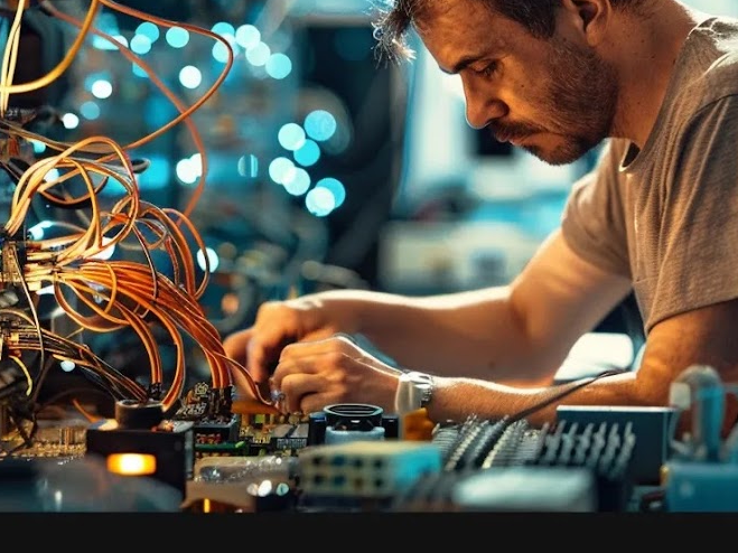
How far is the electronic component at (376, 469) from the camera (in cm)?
170.4
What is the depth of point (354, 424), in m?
1.940
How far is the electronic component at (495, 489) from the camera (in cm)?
166.6
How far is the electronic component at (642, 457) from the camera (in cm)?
174.6
